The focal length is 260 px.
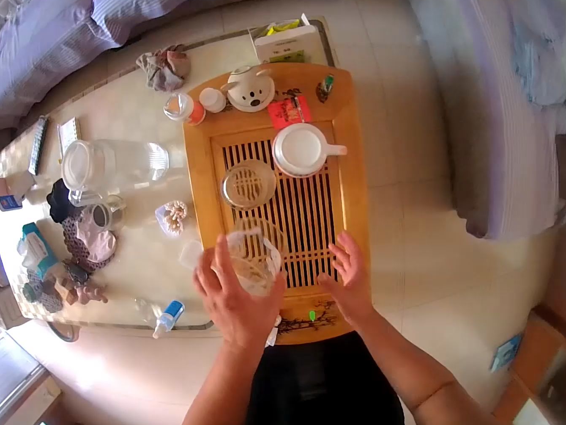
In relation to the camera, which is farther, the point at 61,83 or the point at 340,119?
the point at 61,83

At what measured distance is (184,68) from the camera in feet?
1.546

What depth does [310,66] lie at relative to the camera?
436 millimetres

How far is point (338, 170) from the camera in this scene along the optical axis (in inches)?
18.36

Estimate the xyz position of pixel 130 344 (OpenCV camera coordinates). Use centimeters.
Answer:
(-86.0, 75.2, 114.9)

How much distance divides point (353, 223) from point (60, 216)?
2.502 feet

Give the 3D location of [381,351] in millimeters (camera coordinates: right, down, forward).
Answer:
(152, 207, 333)

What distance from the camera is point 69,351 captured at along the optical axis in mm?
1302

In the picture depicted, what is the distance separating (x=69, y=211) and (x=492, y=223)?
128.9cm

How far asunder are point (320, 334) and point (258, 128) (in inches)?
17.30

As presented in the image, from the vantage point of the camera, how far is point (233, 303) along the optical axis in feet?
0.931

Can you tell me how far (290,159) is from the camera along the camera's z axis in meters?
0.377

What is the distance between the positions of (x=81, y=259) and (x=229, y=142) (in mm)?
553

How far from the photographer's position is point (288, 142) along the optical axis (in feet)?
1.218

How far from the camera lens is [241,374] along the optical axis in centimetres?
28.5

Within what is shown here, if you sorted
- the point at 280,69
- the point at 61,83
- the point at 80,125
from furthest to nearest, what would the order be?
the point at 61,83
the point at 80,125
the point at 280,69

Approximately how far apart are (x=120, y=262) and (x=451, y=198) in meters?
1.240

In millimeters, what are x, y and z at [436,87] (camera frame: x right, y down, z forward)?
(688, -555, 909)

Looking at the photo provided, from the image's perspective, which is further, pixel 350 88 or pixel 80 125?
pixel 80 125

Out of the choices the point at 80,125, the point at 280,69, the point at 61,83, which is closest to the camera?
the point at 280,69

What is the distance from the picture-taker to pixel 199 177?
0.464m

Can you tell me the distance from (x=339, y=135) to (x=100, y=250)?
0.640 metres
